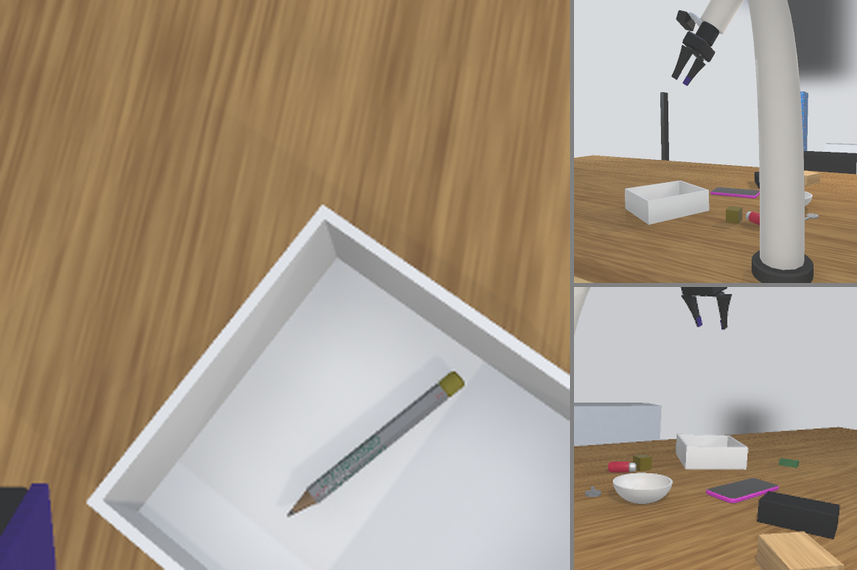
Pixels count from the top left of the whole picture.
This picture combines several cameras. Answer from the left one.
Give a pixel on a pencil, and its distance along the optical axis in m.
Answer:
(379, 442), 0.441 m

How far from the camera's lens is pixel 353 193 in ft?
1.59

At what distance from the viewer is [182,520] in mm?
451

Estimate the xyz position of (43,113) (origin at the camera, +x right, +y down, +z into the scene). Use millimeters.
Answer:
(-113, -81, 517)

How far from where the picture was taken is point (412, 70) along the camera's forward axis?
0.50 m

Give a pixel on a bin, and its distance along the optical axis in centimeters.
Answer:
(408,528), 43.7 centimeters

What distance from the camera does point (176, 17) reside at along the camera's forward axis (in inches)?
20.51

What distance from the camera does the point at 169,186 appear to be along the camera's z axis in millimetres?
497

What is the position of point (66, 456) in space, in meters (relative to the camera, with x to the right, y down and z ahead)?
(-0.092, 0.073, 0.469)

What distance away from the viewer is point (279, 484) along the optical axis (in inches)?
17.69

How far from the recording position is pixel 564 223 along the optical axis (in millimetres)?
466

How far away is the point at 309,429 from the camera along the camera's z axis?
45.4cm
